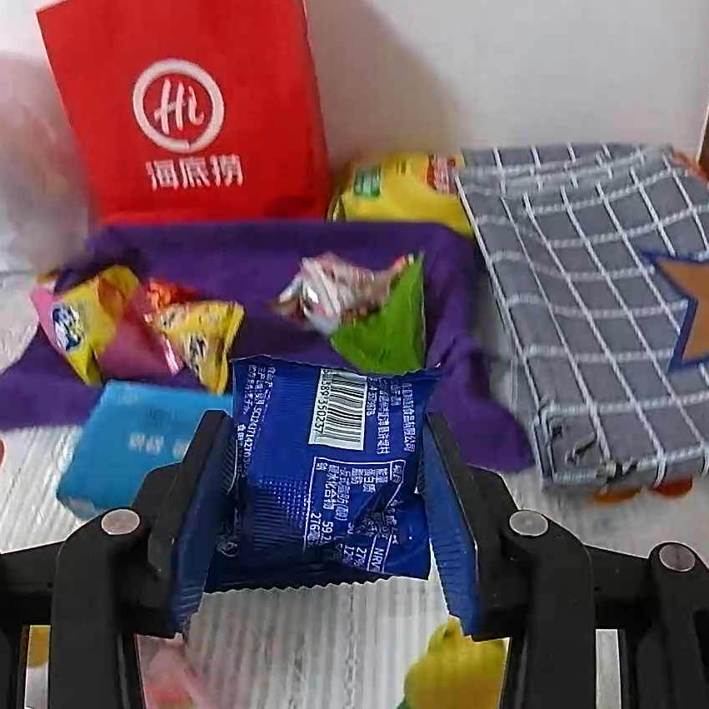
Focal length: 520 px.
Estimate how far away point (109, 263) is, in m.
0.452
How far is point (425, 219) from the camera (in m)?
0.453
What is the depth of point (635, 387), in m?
0.289
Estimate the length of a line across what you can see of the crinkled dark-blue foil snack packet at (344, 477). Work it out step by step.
Real span ≈ 3.9 cm
Edge pixels: (237, 473), (416, 480)
Span in pixels = √((416 - 237)² + (480 - 473)²) = 179 px
